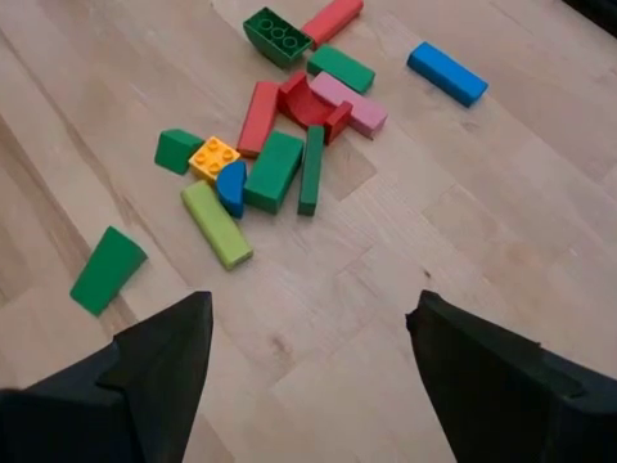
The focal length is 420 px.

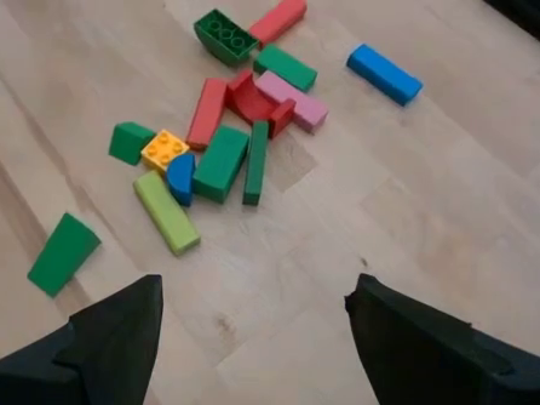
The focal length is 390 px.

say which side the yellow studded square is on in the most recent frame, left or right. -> left
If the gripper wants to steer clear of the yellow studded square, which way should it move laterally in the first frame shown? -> right
